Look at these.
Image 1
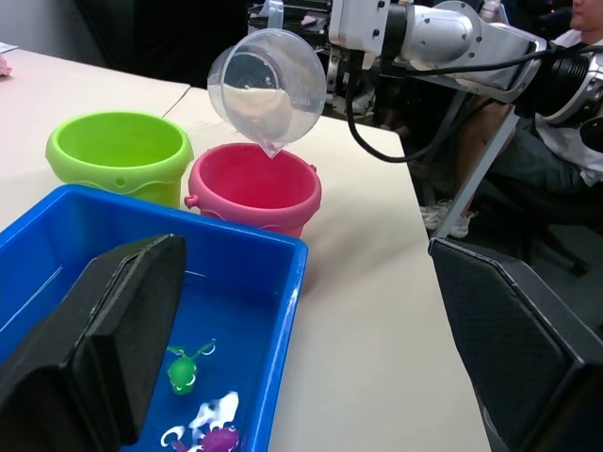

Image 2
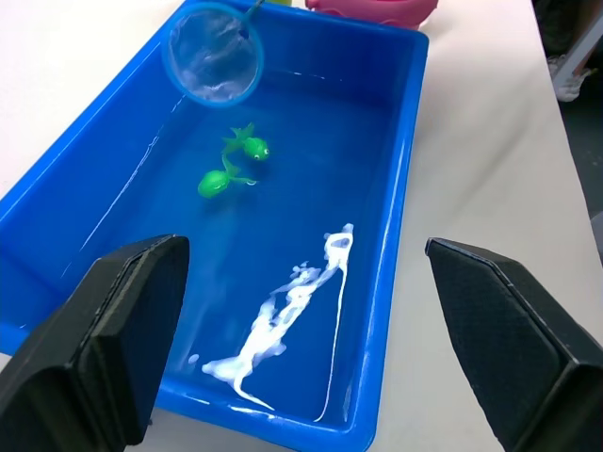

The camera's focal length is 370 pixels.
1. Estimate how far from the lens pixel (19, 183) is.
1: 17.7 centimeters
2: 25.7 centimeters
1
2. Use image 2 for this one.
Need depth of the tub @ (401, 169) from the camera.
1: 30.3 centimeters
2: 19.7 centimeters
2
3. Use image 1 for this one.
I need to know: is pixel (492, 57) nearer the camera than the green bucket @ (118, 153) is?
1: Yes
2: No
1
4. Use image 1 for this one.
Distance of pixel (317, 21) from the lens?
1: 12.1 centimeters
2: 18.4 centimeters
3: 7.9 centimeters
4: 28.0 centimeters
4
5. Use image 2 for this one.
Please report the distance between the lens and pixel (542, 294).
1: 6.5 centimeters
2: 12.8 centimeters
1
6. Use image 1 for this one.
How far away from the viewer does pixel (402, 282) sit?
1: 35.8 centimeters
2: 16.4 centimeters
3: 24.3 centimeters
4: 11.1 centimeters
1
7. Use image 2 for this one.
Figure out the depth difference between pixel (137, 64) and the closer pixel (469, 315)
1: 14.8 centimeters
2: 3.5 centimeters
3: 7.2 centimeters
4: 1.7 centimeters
1
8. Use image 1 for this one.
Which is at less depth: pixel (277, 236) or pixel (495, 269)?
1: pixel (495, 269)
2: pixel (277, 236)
1
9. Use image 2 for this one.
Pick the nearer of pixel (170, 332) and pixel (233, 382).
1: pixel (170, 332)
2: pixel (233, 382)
1
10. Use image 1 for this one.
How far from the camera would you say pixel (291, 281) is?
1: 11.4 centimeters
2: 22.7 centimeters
2
